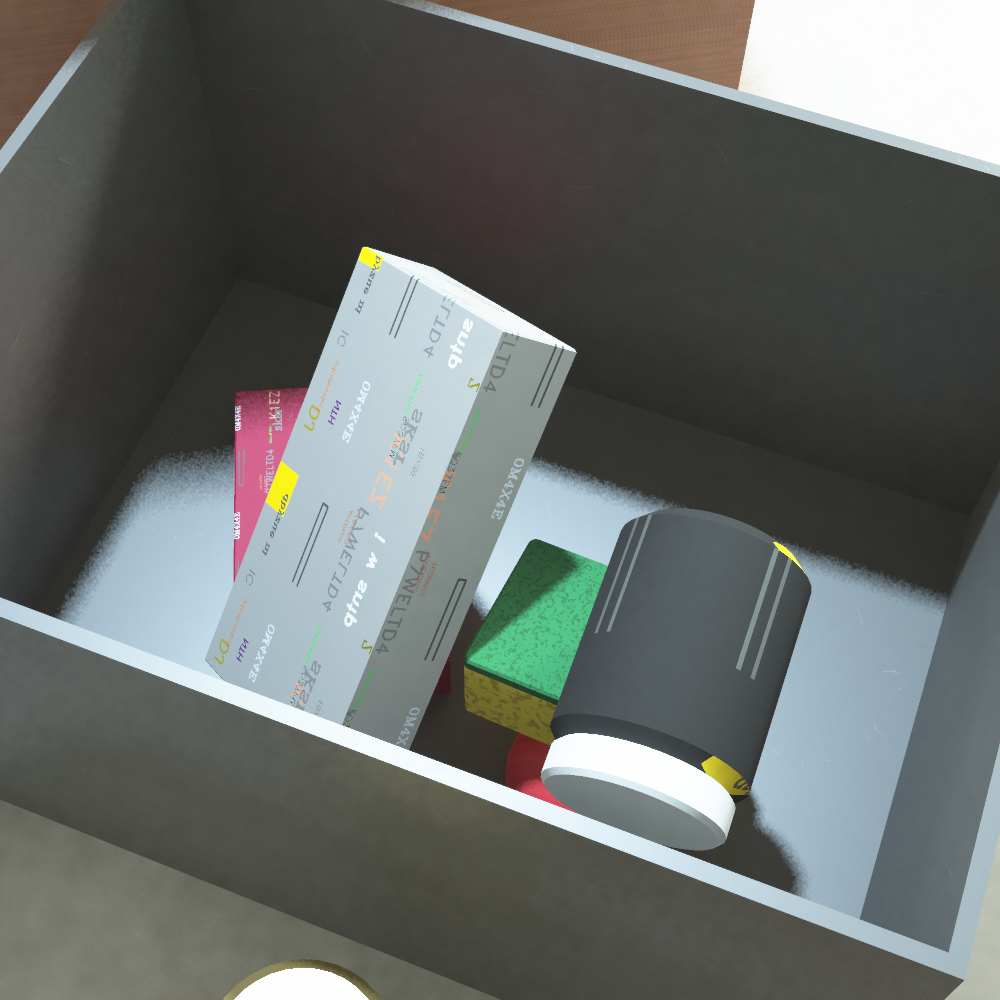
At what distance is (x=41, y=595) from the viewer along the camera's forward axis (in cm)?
73.9

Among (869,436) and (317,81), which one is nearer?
(317,81)

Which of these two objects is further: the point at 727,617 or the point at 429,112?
the point at 429,112

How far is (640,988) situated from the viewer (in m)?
0.57

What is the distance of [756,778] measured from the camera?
0.70 m

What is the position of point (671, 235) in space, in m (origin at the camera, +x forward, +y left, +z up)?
(0.689, -0.073, 0.113)

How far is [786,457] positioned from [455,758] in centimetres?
22.4

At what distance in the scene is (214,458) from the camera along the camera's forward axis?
783mm

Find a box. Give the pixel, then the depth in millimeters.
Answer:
(388, 499), 589 millimeters

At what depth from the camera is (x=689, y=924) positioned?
49.1cm

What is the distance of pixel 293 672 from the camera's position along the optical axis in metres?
0.62

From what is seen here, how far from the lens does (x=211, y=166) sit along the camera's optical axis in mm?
763

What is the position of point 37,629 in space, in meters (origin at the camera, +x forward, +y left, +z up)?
(0.494, 0.142, -0.040)

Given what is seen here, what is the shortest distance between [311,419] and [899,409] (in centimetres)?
27.2

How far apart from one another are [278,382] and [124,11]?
8.65 inches

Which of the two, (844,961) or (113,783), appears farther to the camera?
(113,783)

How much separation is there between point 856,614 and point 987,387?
0.12 m

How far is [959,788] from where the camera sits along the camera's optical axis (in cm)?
52.6
